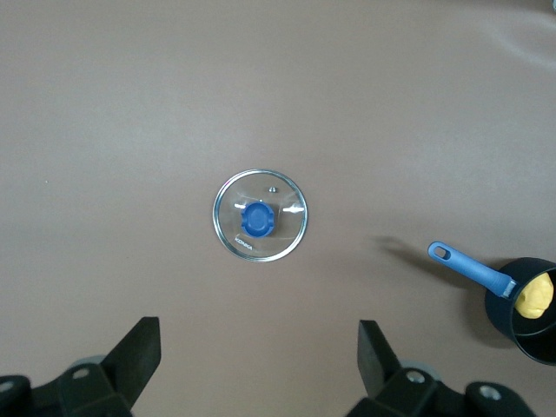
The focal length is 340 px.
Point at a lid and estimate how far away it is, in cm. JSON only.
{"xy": [260, 215], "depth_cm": 56.9}
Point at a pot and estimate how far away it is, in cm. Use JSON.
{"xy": [508, 316], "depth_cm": 55.3}
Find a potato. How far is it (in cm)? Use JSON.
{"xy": [533, 296], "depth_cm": 56.4}
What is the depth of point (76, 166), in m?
0.624
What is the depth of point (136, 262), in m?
0.641
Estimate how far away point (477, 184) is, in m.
0.613
